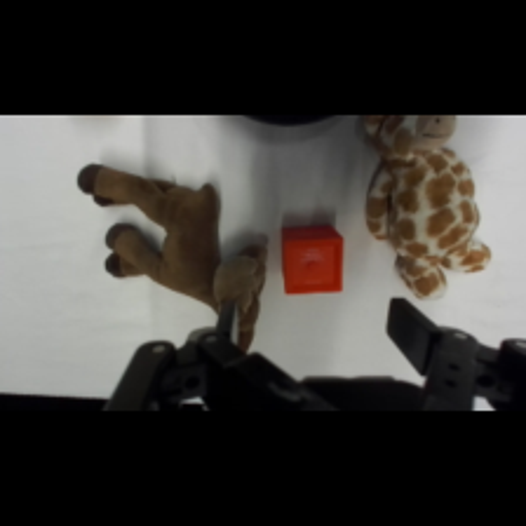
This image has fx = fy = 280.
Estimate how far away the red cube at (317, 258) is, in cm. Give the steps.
Physical span: about 5.7 cm
Edge pixels: (282, 258), (341, 258)
Span in the image = 341 - 282 = 59 px
Distance = focal length * physical span / span in the image = 280 * 5.7 / 59 = 27.1 cm
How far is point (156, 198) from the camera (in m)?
0.263
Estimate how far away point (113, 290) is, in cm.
34.7
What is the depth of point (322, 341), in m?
0.365
